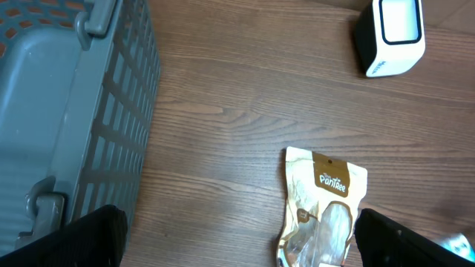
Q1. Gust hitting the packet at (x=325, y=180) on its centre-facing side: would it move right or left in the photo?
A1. right

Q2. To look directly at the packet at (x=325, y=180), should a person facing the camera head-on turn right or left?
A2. left

